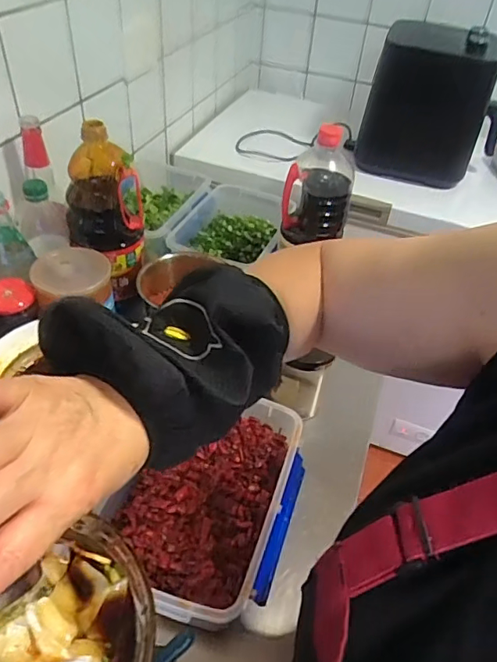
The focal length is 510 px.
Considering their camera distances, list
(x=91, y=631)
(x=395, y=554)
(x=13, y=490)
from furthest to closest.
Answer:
(x=91, y=631), (x=395, y=554), (x=13, y=490)

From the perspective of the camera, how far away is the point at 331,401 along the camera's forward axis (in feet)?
2.352

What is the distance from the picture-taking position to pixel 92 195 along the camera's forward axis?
28.83 inches

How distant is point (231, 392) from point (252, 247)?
74.7 cm

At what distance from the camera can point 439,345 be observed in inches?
12.12

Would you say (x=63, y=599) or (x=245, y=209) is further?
(x=245, y=209)

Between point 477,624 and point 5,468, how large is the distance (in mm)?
202

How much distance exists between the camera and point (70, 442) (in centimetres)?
23.3

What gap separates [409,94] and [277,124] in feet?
3.522

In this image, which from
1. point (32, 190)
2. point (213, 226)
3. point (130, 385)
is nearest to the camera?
point (130, 385)

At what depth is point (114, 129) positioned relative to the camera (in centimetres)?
116.1

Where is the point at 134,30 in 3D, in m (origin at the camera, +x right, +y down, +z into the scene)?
(-0.226, -0.593, 1.006)

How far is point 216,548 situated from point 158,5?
108.9 centimetres

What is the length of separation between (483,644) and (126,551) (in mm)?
216

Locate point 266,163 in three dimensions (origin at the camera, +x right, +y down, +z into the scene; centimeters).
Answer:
(4.6, -43.9, 133.6)

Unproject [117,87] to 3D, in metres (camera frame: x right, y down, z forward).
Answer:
(-0.272, -0.507, 1.059)

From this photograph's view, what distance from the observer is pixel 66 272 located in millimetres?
726

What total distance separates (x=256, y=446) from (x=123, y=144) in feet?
2.847

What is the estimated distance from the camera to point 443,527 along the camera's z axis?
0.224 m

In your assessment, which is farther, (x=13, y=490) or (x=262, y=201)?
(x=262, y=201)

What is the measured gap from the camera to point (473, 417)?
0.257m

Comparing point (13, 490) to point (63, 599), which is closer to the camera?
point (13, 490)

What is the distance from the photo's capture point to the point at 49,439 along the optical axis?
0.739ft
